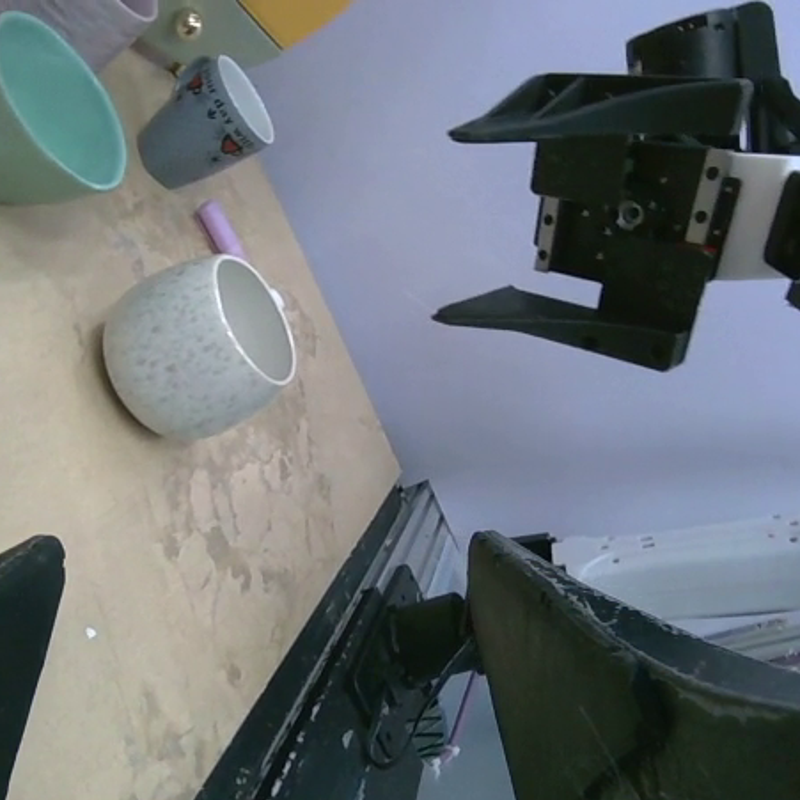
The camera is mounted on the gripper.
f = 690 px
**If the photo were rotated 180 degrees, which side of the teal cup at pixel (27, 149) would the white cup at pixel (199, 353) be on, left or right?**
left

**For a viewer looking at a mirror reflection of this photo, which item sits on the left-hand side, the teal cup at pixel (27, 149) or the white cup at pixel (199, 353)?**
the white cup

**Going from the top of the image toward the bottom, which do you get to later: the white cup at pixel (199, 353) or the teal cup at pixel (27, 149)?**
the white cup

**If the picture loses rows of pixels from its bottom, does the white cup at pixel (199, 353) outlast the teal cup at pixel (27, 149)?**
no

